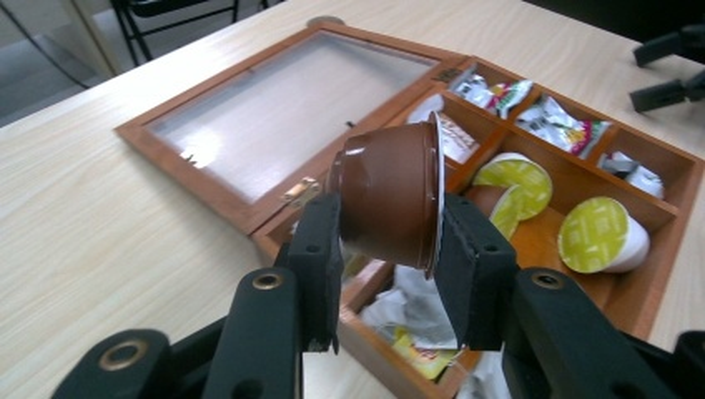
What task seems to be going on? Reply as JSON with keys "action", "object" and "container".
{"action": "moving into or out of a box", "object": "brown capsule", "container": "open wooden box with compartments"}
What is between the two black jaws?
It is a brown coffee capsule with a pale rim.
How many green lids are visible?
There are three green lids visible.
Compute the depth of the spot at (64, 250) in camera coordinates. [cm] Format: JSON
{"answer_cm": 25.0}
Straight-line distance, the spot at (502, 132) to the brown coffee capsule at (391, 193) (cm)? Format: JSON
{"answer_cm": 20.4}
